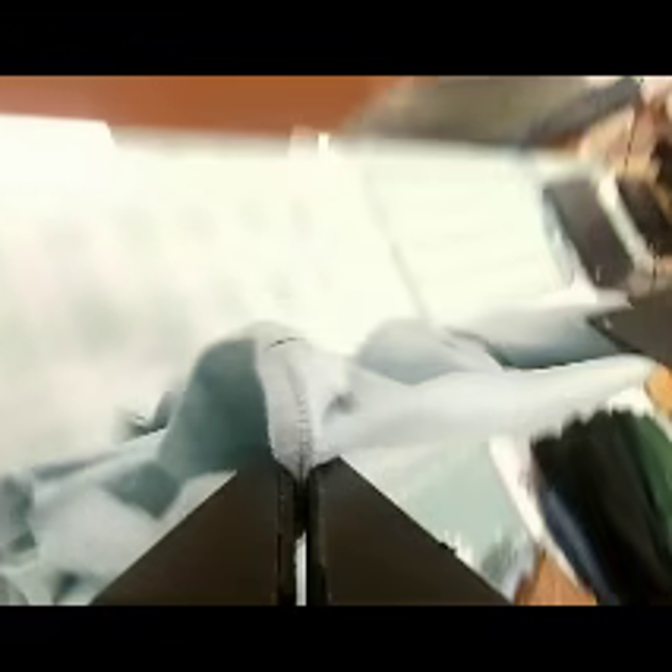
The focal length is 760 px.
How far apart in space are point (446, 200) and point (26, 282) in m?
0.757

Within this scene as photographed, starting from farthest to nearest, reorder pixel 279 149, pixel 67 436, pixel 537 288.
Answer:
pixel 537 288 → pixel 279 149 → pixel 67 436

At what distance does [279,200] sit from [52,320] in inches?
14.25

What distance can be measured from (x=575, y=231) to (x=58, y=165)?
41.76 inches

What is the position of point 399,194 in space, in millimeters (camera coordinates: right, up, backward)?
(91, 204, -1099)

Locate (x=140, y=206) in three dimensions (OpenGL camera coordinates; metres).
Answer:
(-0.185, 0.123, -0.717)

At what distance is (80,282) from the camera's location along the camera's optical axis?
2.055 ft

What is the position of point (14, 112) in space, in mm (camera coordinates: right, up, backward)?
(-286, 200, -670)

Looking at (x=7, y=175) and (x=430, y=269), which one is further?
(x=430, y=269)

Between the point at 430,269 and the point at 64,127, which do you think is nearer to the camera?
the point at 64,127

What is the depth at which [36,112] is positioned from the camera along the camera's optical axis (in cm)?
69.0

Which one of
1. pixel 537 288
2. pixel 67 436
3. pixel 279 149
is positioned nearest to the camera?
pixel 67 436

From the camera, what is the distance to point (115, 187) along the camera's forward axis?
2.310ft

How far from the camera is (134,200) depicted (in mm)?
716

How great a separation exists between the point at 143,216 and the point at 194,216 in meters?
0.064

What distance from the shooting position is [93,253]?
0.647m

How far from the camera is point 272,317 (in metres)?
0.781

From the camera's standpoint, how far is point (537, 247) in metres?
1.372

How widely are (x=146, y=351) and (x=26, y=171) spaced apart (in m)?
0.183

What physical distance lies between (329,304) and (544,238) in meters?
0.693

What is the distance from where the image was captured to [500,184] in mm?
1387

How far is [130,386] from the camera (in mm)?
619

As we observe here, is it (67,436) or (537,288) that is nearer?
(67,436)
